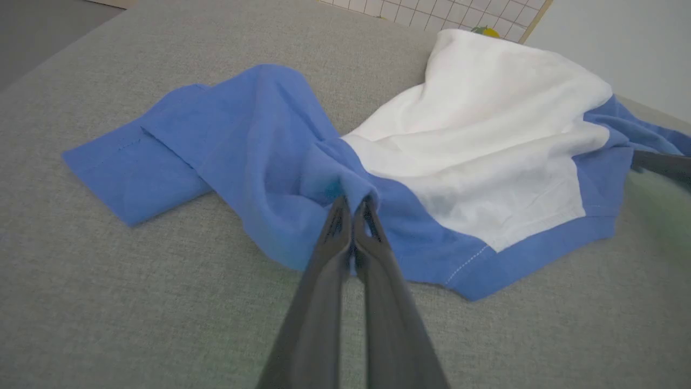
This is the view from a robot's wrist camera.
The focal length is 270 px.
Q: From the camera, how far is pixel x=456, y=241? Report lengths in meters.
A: 0.160m
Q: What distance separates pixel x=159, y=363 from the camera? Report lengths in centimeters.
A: 11.5cm
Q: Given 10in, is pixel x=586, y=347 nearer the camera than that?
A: Yes
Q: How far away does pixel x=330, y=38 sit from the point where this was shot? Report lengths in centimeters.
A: 28.4cm
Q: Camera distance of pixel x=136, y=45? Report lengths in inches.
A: 9.1in
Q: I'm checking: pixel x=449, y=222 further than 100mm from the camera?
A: Yes
